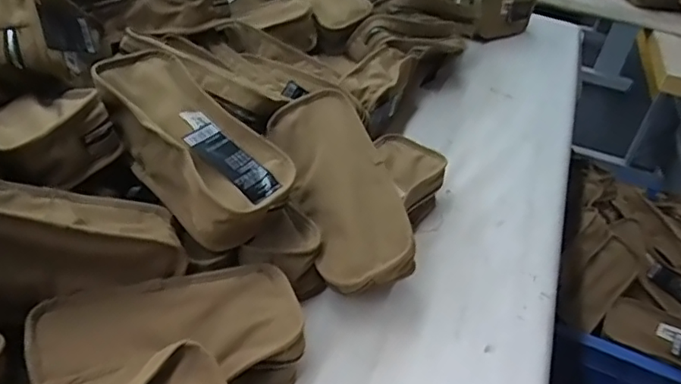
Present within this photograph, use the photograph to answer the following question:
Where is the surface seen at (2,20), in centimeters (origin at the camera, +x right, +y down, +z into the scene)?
(-27.4, -13.9, 46.4)

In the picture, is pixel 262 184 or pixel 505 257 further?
pixel 505 257

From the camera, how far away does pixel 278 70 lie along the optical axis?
26.59 inches

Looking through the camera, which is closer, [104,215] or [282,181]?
[104,215]

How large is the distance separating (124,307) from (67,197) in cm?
9.2

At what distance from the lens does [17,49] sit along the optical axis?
466mm

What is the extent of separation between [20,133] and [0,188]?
57 millimetres

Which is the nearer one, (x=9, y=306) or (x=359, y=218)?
(x=9, y=306)

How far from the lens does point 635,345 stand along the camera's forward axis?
899 mm

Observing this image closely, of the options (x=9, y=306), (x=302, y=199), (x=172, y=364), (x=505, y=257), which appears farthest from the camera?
(x=505, y=257)

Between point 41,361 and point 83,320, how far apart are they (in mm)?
42

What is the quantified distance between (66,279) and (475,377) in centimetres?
32.3

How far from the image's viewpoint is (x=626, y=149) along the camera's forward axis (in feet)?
7.30

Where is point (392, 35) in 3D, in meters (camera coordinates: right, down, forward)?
(0.076, -0.230, 0.839)

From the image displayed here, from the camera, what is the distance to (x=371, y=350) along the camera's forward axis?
0.47 m

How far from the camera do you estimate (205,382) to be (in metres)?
0.35

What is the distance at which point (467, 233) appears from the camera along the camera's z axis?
2.023 ft

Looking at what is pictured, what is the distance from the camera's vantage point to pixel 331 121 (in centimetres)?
53.4

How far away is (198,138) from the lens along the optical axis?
470mm

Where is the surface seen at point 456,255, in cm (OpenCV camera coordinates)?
(11.6, 6.4, 57.6)

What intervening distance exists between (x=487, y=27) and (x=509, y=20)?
0.311 feet

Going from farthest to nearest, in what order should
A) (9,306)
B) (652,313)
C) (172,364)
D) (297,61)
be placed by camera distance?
(652,313) → (297,61) → (9,306) → (172,364)

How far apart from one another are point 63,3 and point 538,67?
835mm
